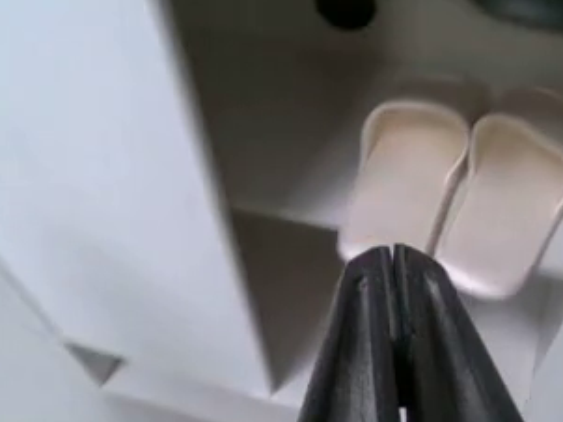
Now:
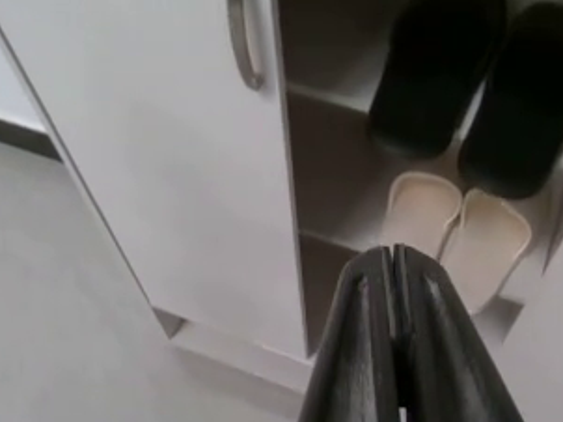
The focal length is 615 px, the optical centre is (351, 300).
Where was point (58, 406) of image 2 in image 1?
out of view
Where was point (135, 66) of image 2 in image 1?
out of view
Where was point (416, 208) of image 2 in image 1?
[403, 156]
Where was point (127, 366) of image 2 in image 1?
out of view
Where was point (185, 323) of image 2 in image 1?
[119, 364]
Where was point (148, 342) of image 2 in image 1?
[74, 392]
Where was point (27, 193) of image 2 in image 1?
out of view
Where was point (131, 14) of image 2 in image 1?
out of view
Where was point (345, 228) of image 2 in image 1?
[304, 193]
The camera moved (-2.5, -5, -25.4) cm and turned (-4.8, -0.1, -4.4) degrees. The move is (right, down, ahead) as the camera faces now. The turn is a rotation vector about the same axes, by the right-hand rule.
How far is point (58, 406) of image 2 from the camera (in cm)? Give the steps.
In image 1: out of view, so can't triangulate
Estimated depth ≈ 110.4 cm
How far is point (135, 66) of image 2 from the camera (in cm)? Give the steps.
In image 1: out of view, so can't triangulate
Estimated depth ≈ 52.3 cm
